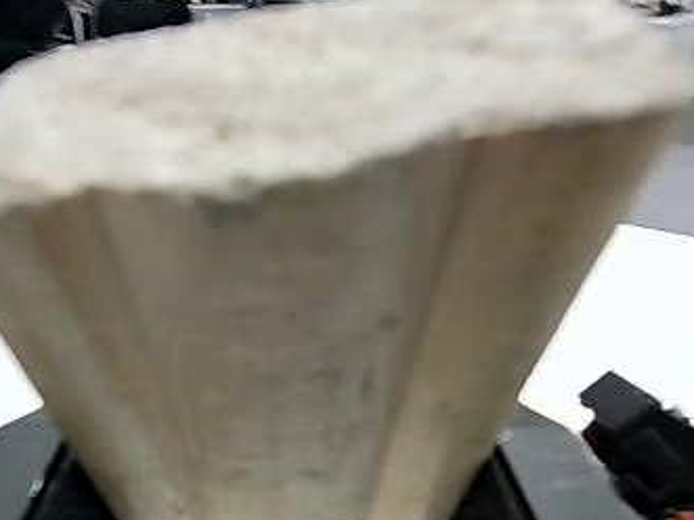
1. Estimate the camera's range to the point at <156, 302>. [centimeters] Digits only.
4.6
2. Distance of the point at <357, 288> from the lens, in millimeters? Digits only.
47
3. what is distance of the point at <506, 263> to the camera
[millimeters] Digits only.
49
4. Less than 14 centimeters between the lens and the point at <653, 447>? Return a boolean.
False
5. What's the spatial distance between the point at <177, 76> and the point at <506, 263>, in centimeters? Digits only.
2.8
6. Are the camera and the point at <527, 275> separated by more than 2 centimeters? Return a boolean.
True
